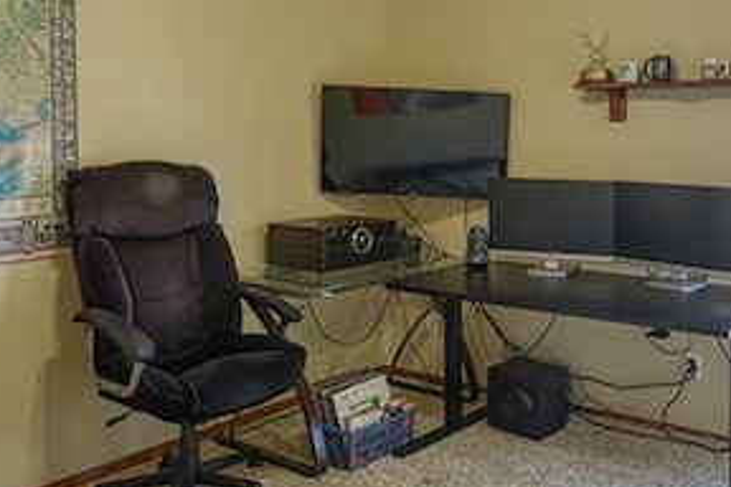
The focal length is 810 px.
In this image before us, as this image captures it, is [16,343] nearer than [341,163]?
Yes

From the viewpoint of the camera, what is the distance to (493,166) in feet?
13.3

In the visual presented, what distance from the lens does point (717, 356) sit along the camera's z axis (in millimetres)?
3476

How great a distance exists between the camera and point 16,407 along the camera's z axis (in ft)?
11.2

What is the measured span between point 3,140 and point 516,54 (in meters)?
2.28

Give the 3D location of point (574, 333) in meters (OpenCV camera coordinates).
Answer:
(1.04, 0.44, 3.97)

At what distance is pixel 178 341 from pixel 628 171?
81.7 inches

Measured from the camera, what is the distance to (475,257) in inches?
156

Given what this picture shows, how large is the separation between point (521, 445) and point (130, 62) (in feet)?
7.67

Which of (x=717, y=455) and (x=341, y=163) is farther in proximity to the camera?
(x=341, y=163)

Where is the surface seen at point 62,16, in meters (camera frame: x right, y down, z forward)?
(-1.15, -0.90, 3.34)

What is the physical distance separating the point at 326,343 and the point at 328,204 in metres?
0.73

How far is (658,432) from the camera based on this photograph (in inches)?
143

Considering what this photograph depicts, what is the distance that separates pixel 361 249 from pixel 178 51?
121cm

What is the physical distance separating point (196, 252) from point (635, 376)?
2048mm

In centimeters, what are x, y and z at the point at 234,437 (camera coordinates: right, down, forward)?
(-54, 84, 396)

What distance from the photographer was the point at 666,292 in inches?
127

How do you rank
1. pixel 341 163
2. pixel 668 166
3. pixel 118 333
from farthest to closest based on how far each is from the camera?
pixel 341 163
pixel 668 166
pixel 118 333

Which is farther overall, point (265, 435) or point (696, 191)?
point (265, 435)

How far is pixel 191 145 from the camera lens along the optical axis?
383 centimetres

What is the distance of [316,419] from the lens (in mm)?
3532

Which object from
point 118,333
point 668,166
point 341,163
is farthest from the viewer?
point 341,163

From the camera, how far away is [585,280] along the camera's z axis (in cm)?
356
